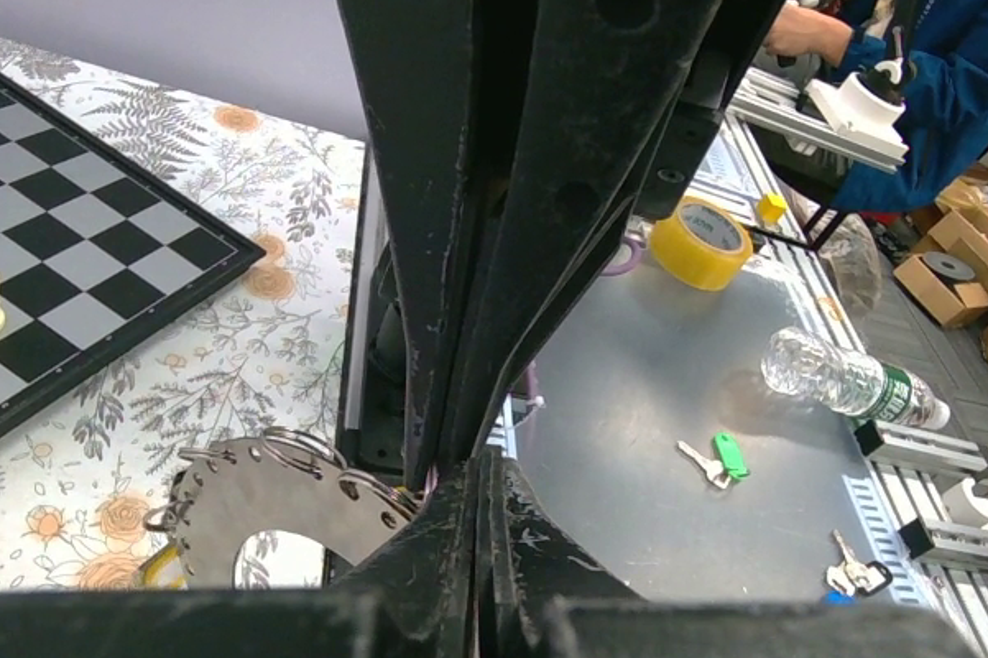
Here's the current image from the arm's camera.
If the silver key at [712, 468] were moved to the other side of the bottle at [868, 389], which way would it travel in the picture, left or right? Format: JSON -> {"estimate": "right"}
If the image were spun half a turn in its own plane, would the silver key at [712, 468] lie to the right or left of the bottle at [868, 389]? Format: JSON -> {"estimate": "right"}
